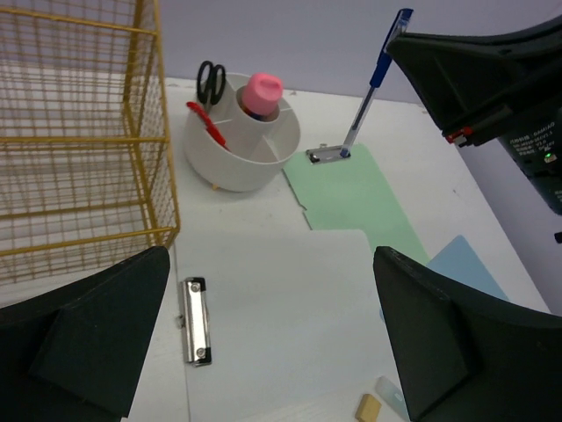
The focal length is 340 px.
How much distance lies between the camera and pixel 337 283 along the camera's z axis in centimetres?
50.2

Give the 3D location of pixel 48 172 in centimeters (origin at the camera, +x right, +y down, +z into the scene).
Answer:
(-26.9, -4.9, 38.9)

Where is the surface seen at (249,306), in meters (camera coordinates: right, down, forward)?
(-0.042, 0.113, 0.428)

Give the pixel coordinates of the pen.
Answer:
(371,88)

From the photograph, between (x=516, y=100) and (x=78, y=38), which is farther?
(x=78, y=38)

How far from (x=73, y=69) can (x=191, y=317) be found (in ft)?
1.222

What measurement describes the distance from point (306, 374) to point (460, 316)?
15.14 inches

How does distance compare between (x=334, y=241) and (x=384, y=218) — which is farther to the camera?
(x=384, y=218)

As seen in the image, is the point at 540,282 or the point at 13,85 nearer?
the point at 13,85

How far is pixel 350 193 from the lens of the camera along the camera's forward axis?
0.600m

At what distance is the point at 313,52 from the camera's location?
591 millimetres

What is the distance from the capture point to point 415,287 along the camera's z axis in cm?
10.2

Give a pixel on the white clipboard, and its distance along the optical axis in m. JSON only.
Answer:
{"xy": [281, 298], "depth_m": 0.452}

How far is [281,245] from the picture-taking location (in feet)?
1.602

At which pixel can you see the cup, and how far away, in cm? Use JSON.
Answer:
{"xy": [241, 145], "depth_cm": 44.5}

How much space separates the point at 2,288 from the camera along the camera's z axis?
0.326 metres

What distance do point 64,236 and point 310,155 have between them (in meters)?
0.382

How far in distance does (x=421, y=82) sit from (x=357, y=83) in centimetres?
47.3

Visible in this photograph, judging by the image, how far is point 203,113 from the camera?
0.382m

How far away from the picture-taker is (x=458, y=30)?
0.658 meters
